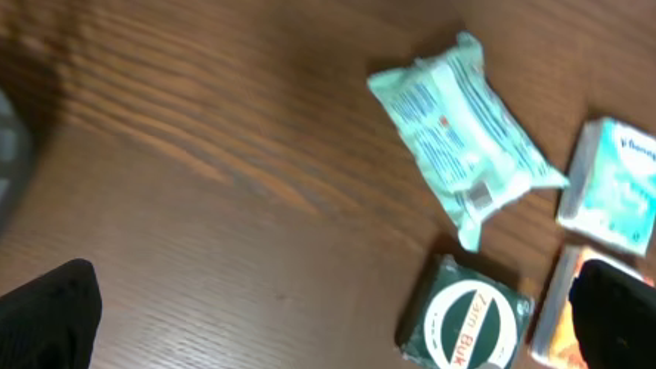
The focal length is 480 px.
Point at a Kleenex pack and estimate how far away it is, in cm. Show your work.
Pixel: (618, 176)
Edges: (598, 239), (633, 129)
Size in pixels = √((633 - 598)² + (239 - 129)²) = 115 px
Actual size ≈ 7.6 cm
Distance = focal length · actual size / size in pixels = 480 · 7.6 / 115 = 31.7 cm
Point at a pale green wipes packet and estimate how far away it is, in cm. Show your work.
Pixel: (483, 164)
Edges: (417, 59), (508, 202)
Size in pixels = √((508 - 417)² + (202 - 59)²) = 169 px
Actual size ≈ 10.5 cm
Distance = focal length · actual size / size in pixels = 480 · 10.5 / 169 = 29.8 cm
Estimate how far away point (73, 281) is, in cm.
8.7
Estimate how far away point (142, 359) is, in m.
0.28
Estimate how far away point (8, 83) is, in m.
0.31
